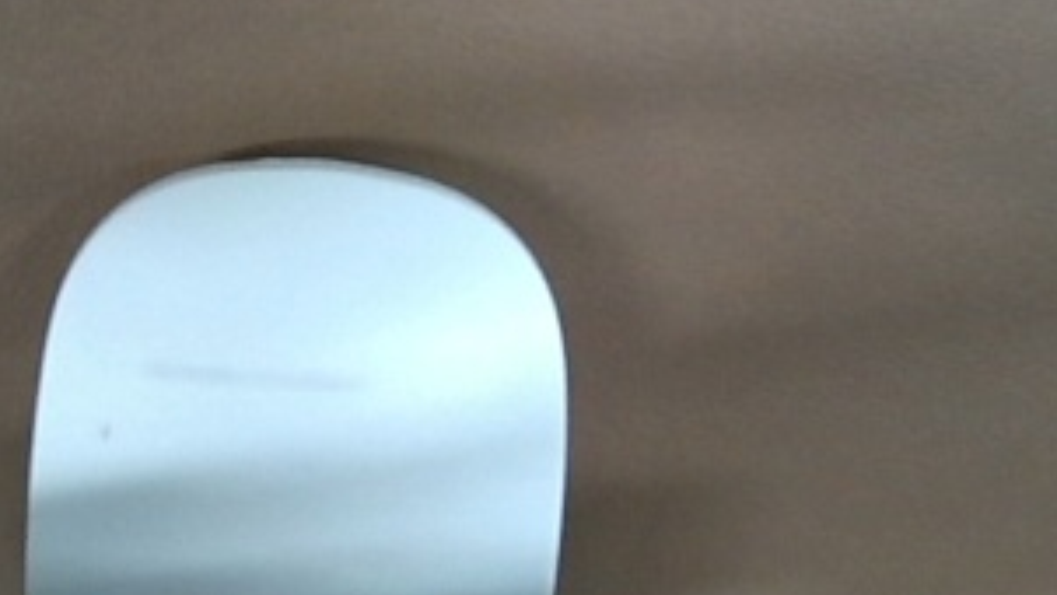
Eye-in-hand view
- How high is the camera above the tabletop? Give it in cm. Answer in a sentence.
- The camera is 14.8 cm above the tabletop.
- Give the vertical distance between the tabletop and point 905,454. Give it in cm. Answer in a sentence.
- Measured up from the tabletop, point 905,454 is at 0.0 cm.
